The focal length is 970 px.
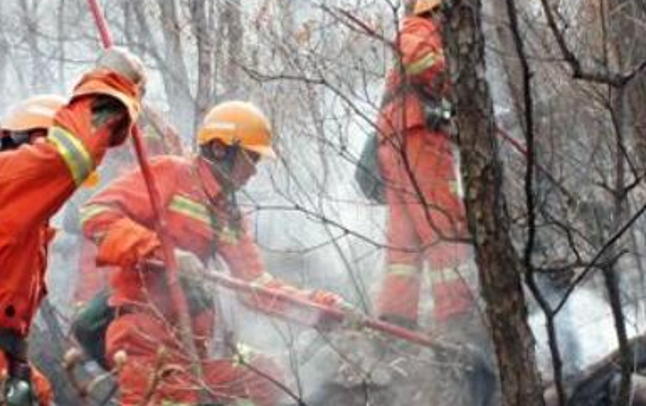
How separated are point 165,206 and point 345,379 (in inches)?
72.0

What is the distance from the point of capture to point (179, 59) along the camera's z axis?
35.3 feet

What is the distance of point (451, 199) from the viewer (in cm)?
602

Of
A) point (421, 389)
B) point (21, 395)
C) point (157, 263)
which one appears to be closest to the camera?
point (21, 395)

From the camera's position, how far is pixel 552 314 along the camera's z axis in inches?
108

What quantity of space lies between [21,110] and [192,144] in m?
5.49

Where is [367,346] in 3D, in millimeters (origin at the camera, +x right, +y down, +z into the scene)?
(278, 893, 6000)

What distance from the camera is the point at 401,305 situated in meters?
5.84

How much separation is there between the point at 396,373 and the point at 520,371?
10.3 feet

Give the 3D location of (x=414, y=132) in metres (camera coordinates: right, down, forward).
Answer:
(0.56, -0.43, 5.96)

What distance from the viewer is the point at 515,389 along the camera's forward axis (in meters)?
2.73

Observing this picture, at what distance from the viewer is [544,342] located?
6.11 metres

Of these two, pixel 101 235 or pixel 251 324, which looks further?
pixel 251 324

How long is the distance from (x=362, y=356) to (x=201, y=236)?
5.00 ft

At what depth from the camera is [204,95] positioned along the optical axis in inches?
334

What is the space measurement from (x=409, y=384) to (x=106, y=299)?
189 centimetres

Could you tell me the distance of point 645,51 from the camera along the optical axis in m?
5.57

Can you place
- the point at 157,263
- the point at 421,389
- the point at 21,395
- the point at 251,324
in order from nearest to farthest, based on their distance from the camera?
1. the point at 21,395
2. the point at 157,263
3. the point at 421,389
4. the point at 251,324

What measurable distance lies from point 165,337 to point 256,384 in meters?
0.58

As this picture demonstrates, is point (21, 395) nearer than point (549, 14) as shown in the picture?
No

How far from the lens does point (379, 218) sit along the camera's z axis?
29.4 ft

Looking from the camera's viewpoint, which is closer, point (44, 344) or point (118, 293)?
point (118, 293)

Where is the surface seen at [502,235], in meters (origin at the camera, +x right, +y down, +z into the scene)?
(0.49, 0.09, 2.65)
